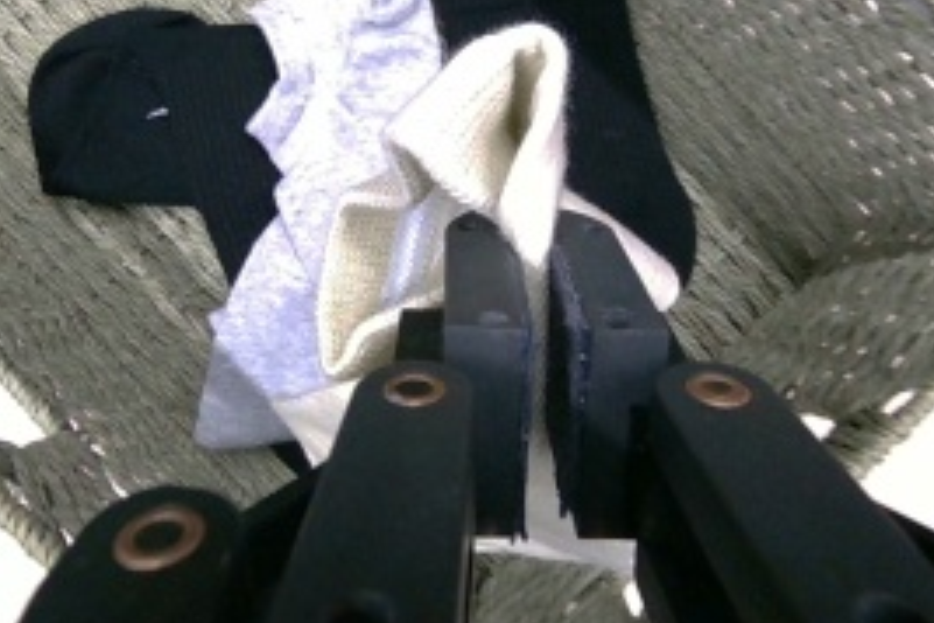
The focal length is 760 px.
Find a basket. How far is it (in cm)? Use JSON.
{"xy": [907, 197], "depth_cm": 26.1}
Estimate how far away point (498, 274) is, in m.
0.087
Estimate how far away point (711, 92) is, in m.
0.307
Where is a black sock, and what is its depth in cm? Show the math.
Position in the image: (152, 82)
Opposite edges: (44, 60), (275, 169)
Apparent span = √((275 - 44)² + (169 - 60)²) = 255 px
Real span ≈ 9.6 cm
Depth = focal length × real span / apparent span = 760 × 9.6 / 255 = 28.6 cm
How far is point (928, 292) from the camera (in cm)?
22.3
